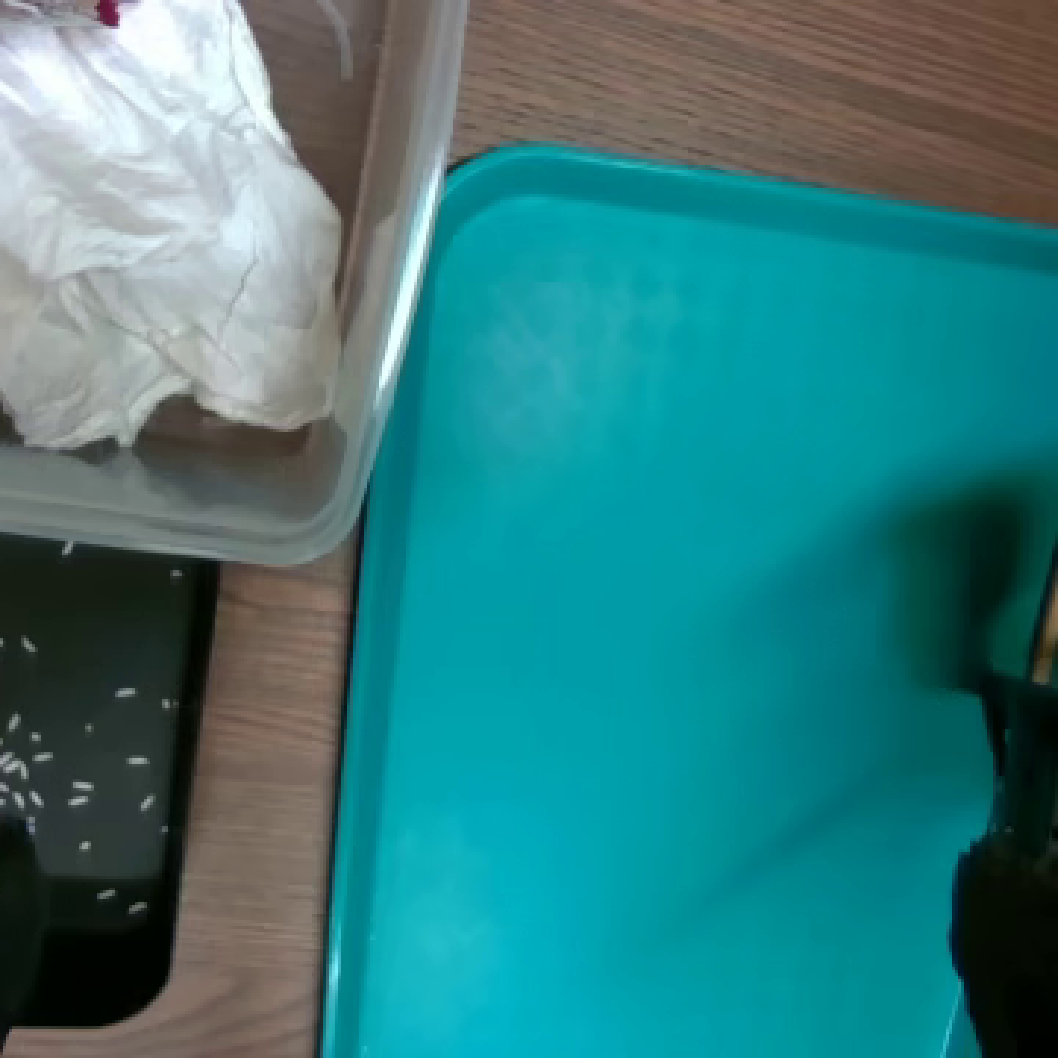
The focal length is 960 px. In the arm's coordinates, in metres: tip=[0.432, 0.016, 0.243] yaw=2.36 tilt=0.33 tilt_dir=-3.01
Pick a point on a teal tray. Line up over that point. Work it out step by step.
Teal tray: pixel (730, 451)
Spot straight below the gripper: (354, 497)
Gap right in the image ≈ 0.137 m
Gap up in the image ≈ 0.014 m
Image right, in the arm's axes = (cos(yaw), sin(yaw)) = (cos(2.36), sin(2.36)) = (-0.710, 0.704)
Image up, in the arm's axes = (-sin(yaw), cos(yaw)) = (-0.704, -0.710)
Move = gap right × image right + gap up × image up = 0.137 × (-0.710, 0.704) + 0.014 × (-0.704, -0.710) = (-0.107, 0.087) m
Goal = tip + move = (0.432, 0.016) + (-0.107, 0.087) = (0.325, 0.103) m
Length of the move = √((-0.107)² + 0.087²) = 0.138 m
Lined up to begin with (within 0.02 m)? 0.138 ≥ 0.02, so no
